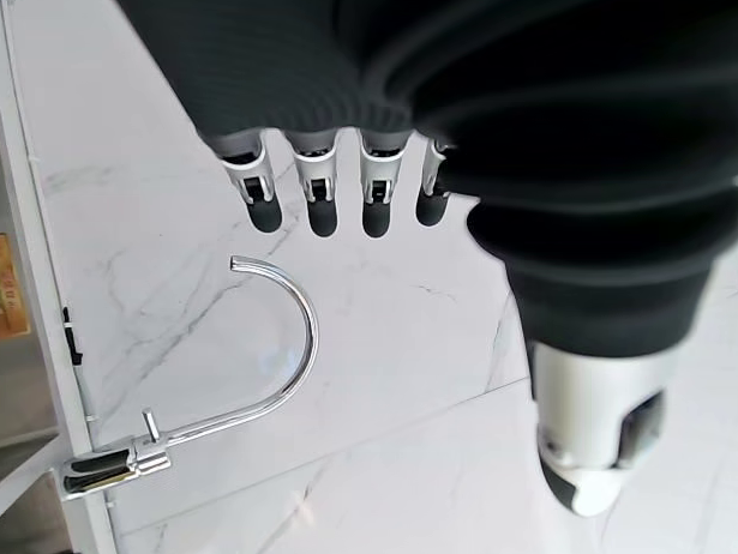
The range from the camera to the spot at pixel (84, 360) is 50.1 centimeters.
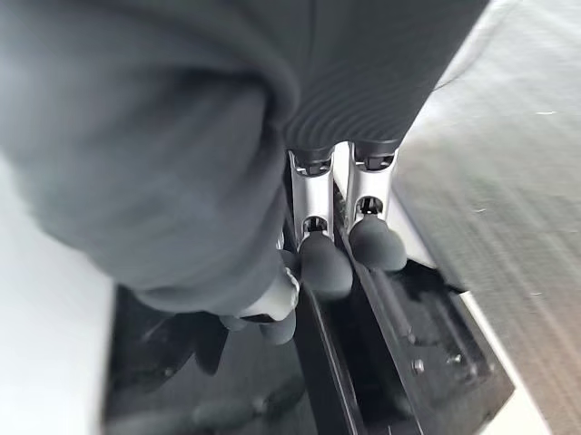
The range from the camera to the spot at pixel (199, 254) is 6.6 centimeters.
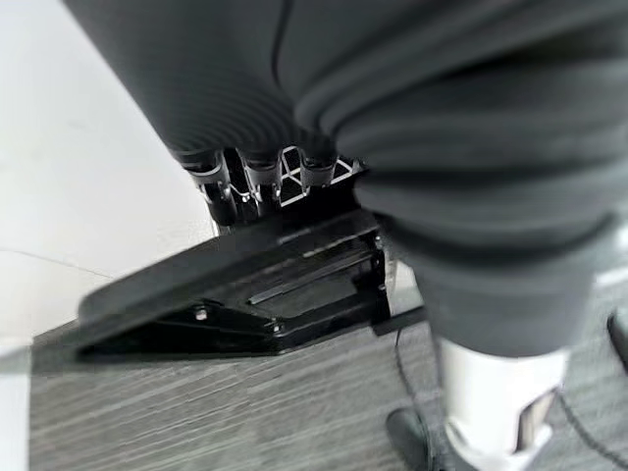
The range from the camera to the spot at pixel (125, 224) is 59.6 centimeters.
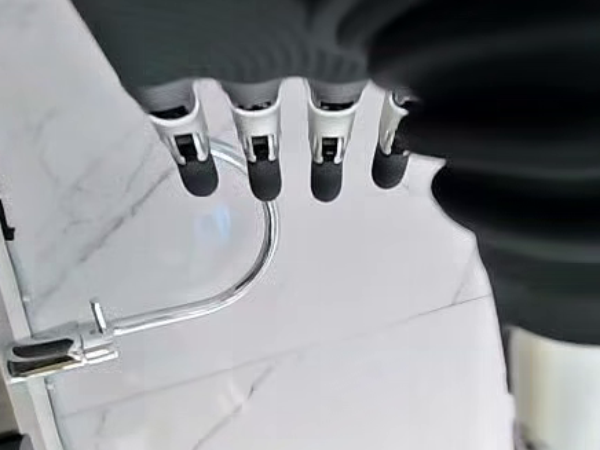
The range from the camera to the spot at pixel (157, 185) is 59.0 centimeters.
